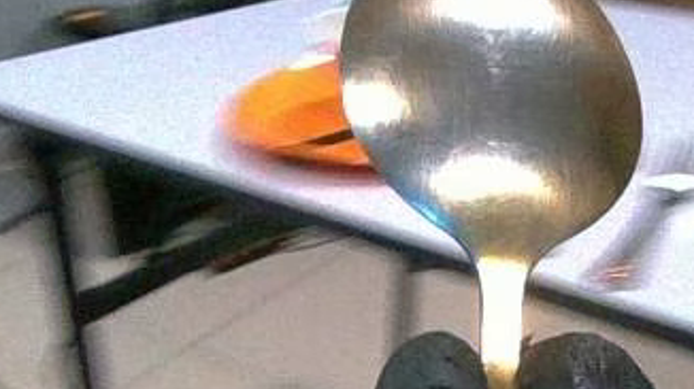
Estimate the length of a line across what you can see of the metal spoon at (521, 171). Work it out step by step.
Real span ≈ 3.5 cm
Endpoints: (421, 216), (641, 118)
Span in pixels = √((641 - 421)² + (216 - 118)²) = 241 px
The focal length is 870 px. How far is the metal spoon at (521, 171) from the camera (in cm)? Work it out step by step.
Distance from the camera = focal length × real span / span in pixels = 870 × 3.5 / 241 = 12.6 cm
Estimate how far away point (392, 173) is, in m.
0.124
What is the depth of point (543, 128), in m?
0.121
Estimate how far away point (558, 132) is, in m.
0.121
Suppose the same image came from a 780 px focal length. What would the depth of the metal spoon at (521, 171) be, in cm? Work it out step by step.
Distance from the camera = focal length × real span / span in pixels = 780 × 3.5 / 241 = 11.3 cm
